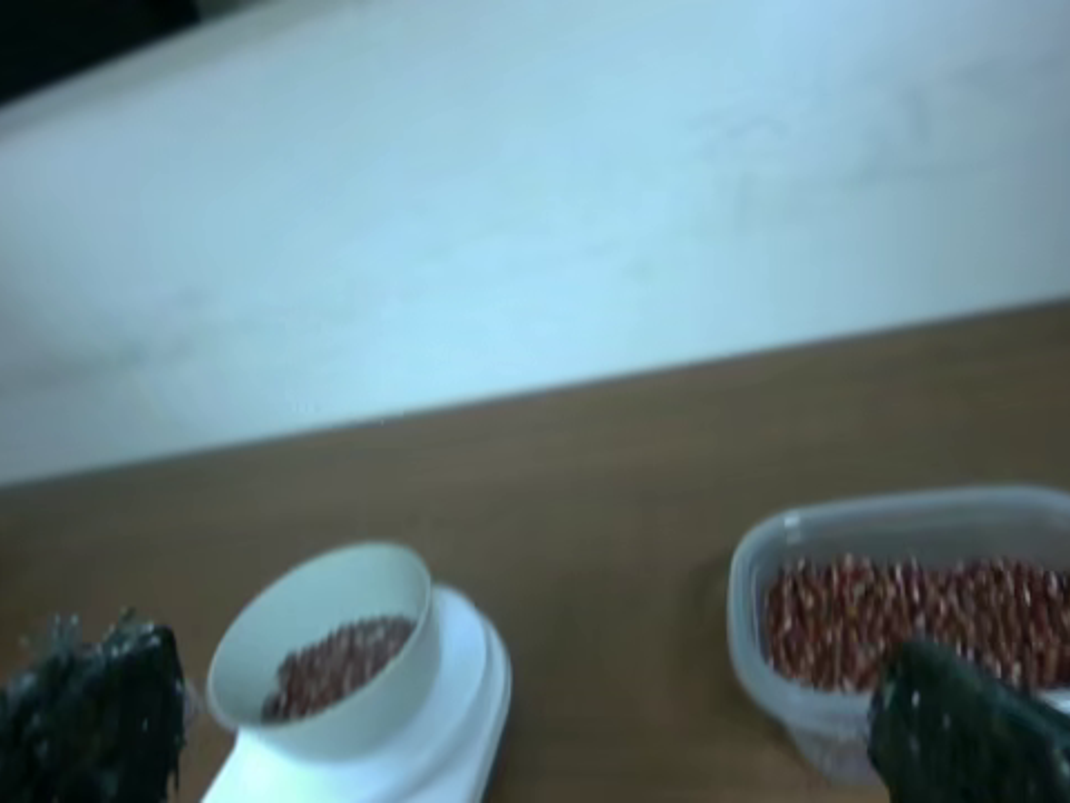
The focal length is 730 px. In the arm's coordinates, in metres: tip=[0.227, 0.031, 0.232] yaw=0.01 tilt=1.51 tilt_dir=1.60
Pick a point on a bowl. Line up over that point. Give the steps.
Bowl: at (364, 581)
Spot straight below the gripper: below the image
Error right in the image: about -0.162 m
Error up in the image: about 0.255 m
Image right, in the arm's axes = (cos(yaw), sin(yaw)) = (cos(0.01), sin(0.01)) = (1.000, 0.010)
Image up, in the arm's axes = (-sin(yaw), cos(yaw)) = (-0.010, 1.000)
Move = error right * image right + error up * image up = -0.162 * (1.000, 0.010) + 0.255 * (-0.010, 1.000) = (-0.165, 0.253) m
Goal = tip + move = (0.227, 0.031) + (-0.165, 0.253) = (0.062, 0.284) m
Length of the move = sqrt((-0.165)^2 + 0.253^2) = 0.302 m
Lined up to begin with (within 0.02 m)? 0.302 >= 0.02, so no
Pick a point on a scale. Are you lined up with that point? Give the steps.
Scale: at (429, 768)
Spot straight below the gripper: below the image
Error right in the image: about -0.122 m
Error up in the image: about 0.153 m
Image right, in the arm's axes = (cos(yaw), sin(yaw)) = (cos(0.01), sin(0.01)) = (1.000, 0.010)
Image up, in the arm's axes = (-sin(yaw), cos(yaw)) = (-0.010, 1.000)
Move = error right * image right + error up * image up = -0.122 * (1.000, 0.010) + 0.153 * (-0.010, 1.000) = (-0.124, 0.152) m
Goal = tip + move = (0.227, 0.031) + (-0.124, 0.152) = (0.103, 0.183) m
Length of the move = sqrt((-0.124)^2 + 0.152^2) = 0.196 m
Lined up (within 0.02 m)? 0.196 >= 0.02, so no
